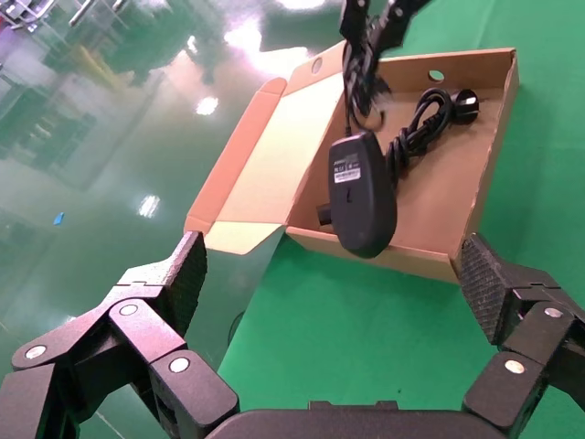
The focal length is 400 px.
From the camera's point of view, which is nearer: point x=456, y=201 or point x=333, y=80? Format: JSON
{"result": "point x=456, y=201"}

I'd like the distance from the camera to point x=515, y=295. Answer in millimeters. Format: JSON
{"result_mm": 113}

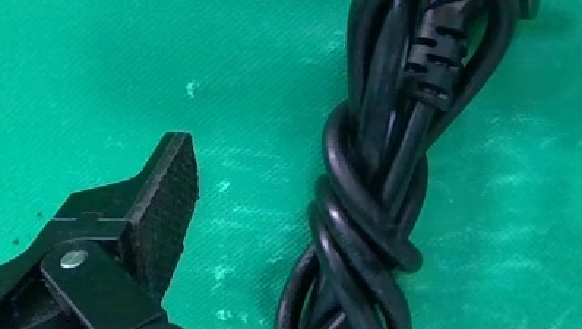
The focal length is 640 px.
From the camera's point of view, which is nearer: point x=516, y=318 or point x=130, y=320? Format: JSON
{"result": "point x=130, y=320"}

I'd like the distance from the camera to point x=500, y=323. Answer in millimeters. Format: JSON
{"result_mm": 211}

